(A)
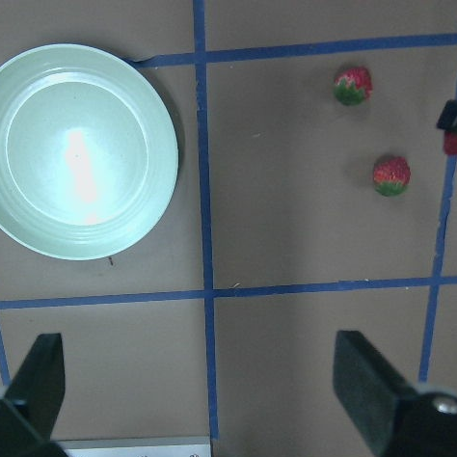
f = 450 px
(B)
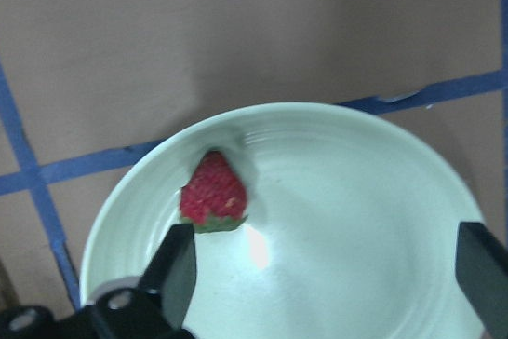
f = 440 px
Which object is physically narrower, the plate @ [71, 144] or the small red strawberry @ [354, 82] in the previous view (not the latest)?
small red strawberry

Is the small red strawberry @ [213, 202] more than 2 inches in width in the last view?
No.

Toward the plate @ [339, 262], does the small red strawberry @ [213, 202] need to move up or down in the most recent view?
down

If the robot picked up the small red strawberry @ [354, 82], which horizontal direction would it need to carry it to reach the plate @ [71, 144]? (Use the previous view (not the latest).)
left

